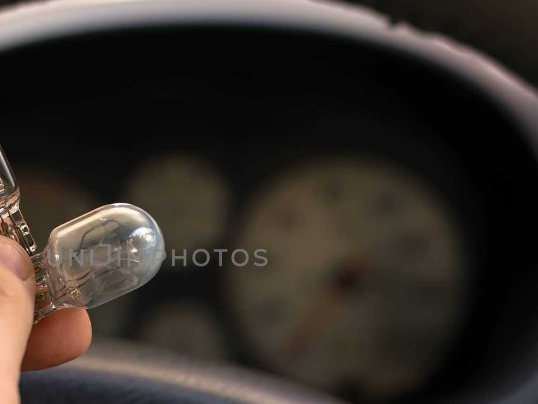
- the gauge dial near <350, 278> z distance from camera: 38.2 cm
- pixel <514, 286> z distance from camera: 35.5 cm
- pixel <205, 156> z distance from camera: 37.2 cm
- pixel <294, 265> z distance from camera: 38.4 cm
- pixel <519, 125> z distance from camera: 32.6 cm
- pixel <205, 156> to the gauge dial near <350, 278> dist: 7.8 cm
